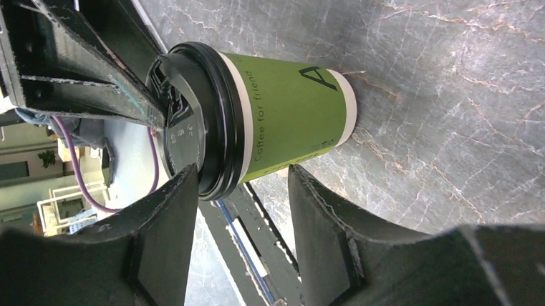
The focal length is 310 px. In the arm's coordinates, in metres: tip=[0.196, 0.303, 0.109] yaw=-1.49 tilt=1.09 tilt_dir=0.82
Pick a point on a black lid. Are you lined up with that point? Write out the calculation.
Black lid: at (200, 137)
Where the gripper would land if it went straight down: (243, 170)
Gap right in the picture ~ -0.007 m
Gap up in the picture ~ 0.017 m
Picture right, in the arm's axes = (cos(yaw), sin(yaw)) = (cos(-1.49), sin(-1.49)) = (0.081, -0.997)
Picture up, in the arm's axes = (-sin(yaw), cos(yaw)) = (0.997, 0.081)
Move = gap right * picture right + gap up * picture up = -0.007 * (0.081, -0.997) + 0.017 * (0.997, 0.081) = (0.016, 0.008) m
New position = tip + move = (0.196, 0.303) + (0.016, 0.008) = (0.212, 0.311) m
Length of the move = sqrt(0.016**2 + 0.008**2) = 0.018 m
Lined up (within 0.02 m)? 0.018 < 0.02, so yes
